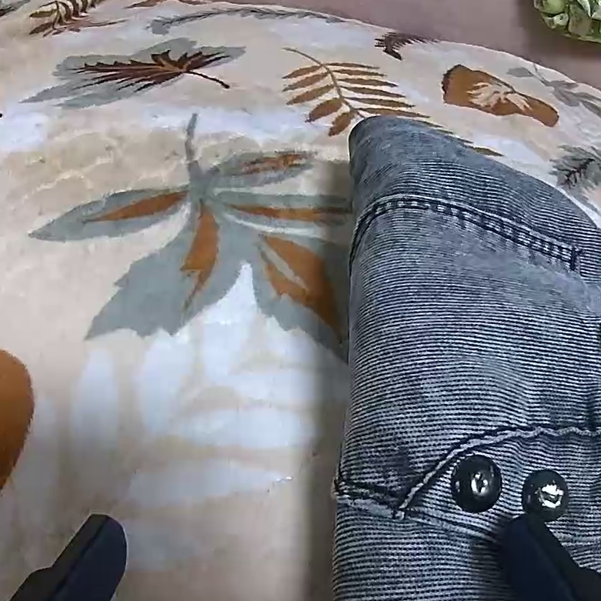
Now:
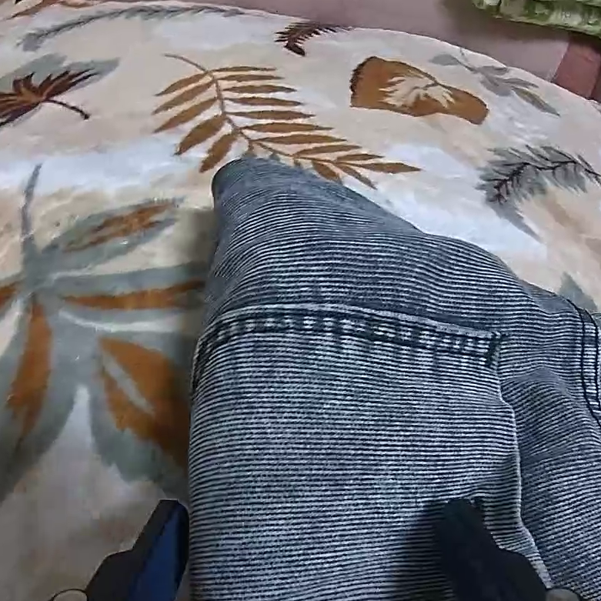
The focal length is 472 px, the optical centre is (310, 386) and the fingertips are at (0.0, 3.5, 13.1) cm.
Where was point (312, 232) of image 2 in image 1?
[439, 157]
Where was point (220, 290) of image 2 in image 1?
[373, 189]
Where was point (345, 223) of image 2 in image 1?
[462, 156]
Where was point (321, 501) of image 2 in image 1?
[456, 306]
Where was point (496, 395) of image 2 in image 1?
[578, 285]
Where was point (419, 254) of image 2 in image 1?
[515, 183]
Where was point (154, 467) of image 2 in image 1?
[306, 322]
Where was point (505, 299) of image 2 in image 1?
[580, 226]
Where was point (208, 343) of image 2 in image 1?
[367, 217]
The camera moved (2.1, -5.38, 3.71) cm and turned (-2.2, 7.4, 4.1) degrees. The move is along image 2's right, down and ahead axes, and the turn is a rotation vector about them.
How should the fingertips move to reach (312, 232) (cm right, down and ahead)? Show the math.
Match in image 1: (439, 157)
Lens distortion: too large to triangulate
Estimated depth ≈ 12.5 cm
Right of the camera = (x - centre x) × depth / focal length = (312 - 310) × 12.5 / 472 = 0.1 cm
Down from the camera = (y - centre y) × depth / focal length = (232 - 386) × 12.5 / 472 = -4.1 cm
From the fingertips = (right, down, depth) - fingertips = (0.1, -4.1, 12.5) - (0.0, 3.5, 13.1) = (0.1, -7.6, -0.6) cm
Is that point where the fingertips would close? no
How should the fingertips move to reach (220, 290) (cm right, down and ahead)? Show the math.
Match in image 1: (373, 189)
Lens distortion: too large to triangulate
Estimated depth ≈ 12.2 cm
Right of the camera = (x - centre x) × depth / focal length = (220 - 310) × 12.2 / 472 = -2.3 cm
Down from the camera = (y - centre y) × depth / focal length = (290 - 386) × 12.2 / 472 = -2.5 cm
From the fingertips = (right, down, depth) - fingertips = (-2.3, -2.5, 12.2) - (0.0, 3.5, 13.1) = (-2.3, -6.0, -0.9) cm
Is that point where the fingertips would close? no
